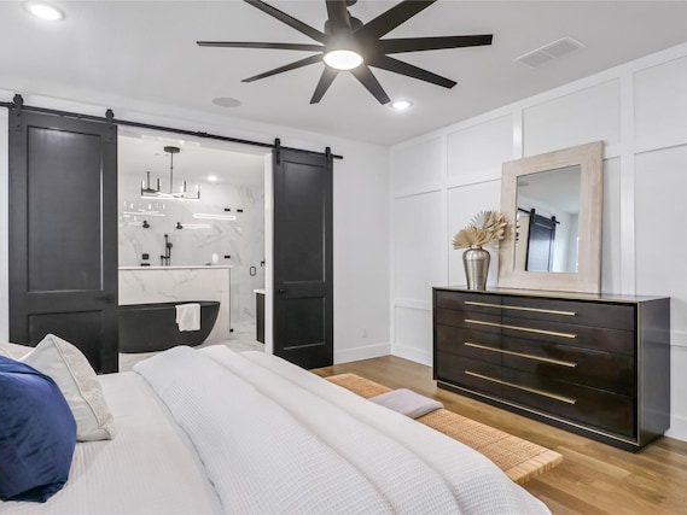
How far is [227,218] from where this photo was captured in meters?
8.24

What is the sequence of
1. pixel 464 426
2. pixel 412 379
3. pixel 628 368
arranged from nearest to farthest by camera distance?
pixel 464 426
pixel 628 368
pixel 412 379

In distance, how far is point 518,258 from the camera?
363 centimetres

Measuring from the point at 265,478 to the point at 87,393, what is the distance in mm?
852

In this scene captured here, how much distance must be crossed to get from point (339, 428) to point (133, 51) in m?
2.78

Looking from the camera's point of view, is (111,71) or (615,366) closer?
(615,366)

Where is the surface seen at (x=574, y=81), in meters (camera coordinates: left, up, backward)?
(-1.82, 1.39, -3.28)

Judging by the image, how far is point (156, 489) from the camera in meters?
1.14

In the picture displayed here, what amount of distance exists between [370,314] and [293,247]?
128 cm

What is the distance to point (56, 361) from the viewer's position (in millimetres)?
1542

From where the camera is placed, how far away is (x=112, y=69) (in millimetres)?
3107

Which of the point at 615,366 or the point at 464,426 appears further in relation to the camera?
the point at 615,366

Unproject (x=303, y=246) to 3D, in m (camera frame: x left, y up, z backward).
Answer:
(0.42, 0.12, -4.55)

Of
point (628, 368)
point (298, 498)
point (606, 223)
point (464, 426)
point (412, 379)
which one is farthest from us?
point (412, 379)

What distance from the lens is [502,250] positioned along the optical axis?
12.4 feet

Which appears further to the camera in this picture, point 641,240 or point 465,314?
point 465,314

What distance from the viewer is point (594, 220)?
3091 millimetres

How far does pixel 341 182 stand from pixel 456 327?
7.08 feet

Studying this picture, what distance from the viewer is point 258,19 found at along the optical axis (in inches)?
96.7

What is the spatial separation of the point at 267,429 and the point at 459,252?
3421 millimetres

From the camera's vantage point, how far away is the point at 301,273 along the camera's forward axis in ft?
14.9

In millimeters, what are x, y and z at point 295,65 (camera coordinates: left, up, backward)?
(260, 1041, -2304)

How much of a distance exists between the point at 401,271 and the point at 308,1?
10.9ft
